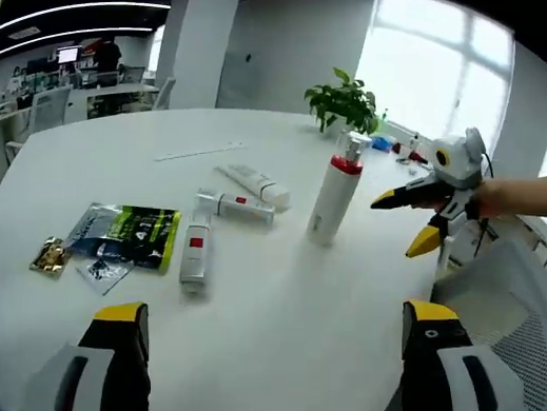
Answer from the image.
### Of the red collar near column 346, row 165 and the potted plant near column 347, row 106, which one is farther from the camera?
The potted plant

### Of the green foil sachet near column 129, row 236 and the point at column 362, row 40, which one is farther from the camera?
The point at column 362, row 40

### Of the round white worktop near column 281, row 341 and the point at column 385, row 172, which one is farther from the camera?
The point at column 385, row 172

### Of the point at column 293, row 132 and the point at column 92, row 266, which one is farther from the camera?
The point at column 293, row 132

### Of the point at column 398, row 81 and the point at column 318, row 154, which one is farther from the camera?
The point at column 398, row 81

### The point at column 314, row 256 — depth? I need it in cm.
30.9 centimetres

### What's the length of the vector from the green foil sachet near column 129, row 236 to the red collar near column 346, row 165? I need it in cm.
29.4 centimetres

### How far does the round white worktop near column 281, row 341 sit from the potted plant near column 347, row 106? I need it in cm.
101.0 centimetres

